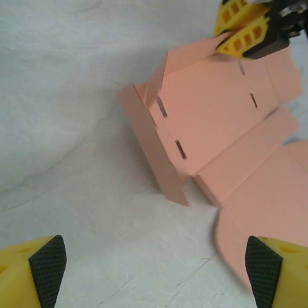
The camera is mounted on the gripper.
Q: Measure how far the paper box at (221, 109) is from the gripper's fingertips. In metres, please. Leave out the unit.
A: 0.219
